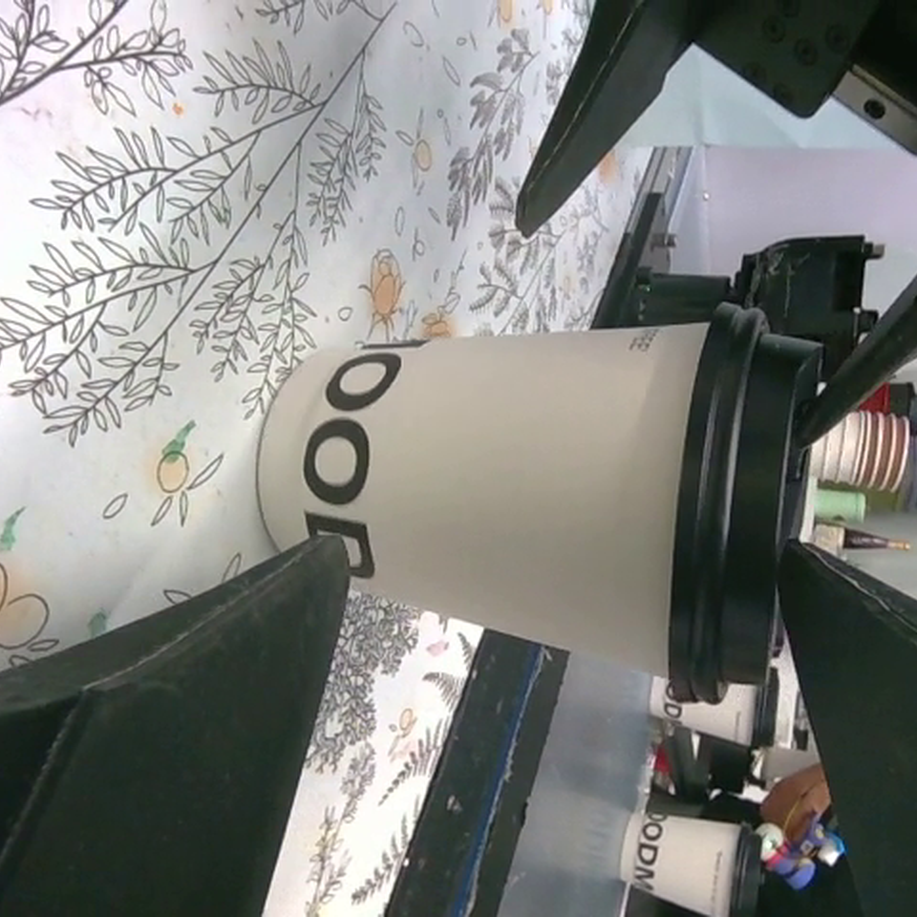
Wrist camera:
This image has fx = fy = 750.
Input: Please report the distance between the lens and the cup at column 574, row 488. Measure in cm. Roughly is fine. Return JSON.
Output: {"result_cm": 14}
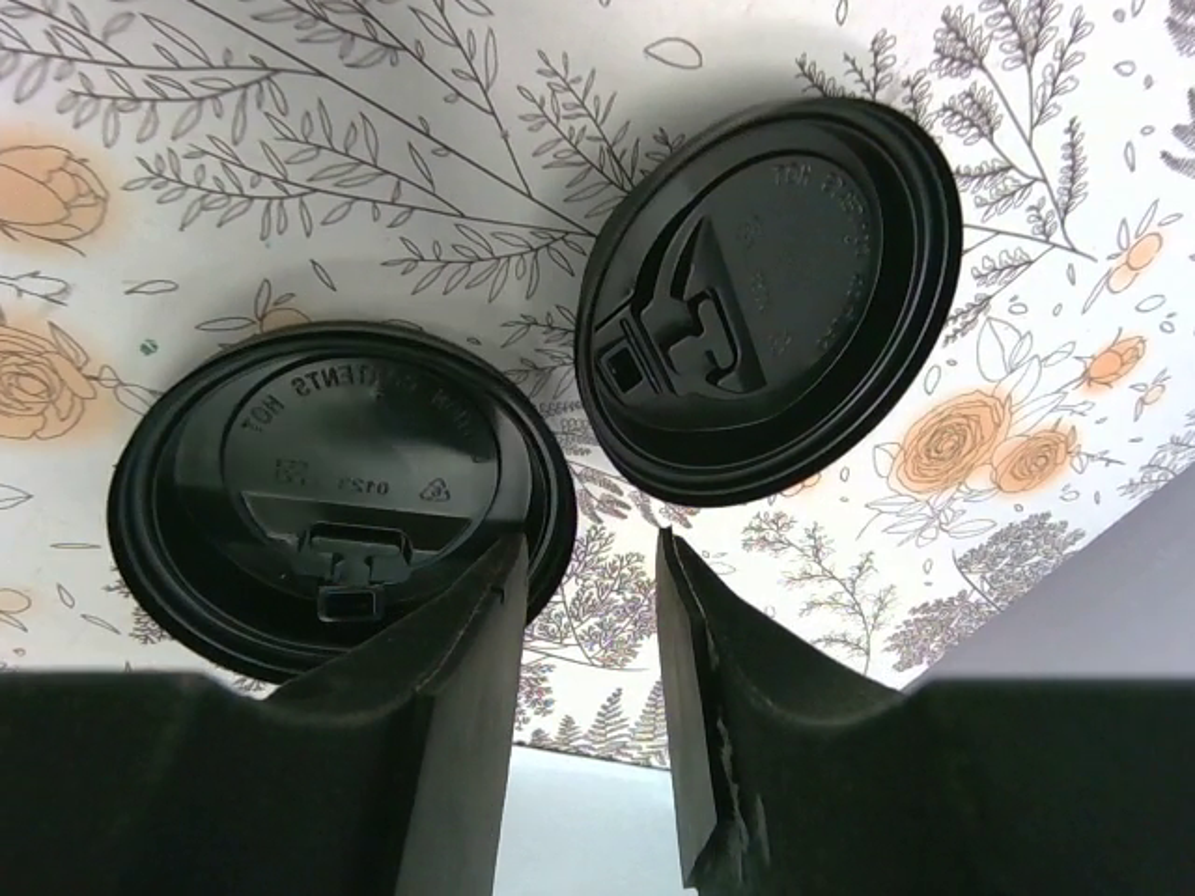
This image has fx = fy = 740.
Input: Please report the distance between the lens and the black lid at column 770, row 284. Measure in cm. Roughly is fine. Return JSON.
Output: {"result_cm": 17}
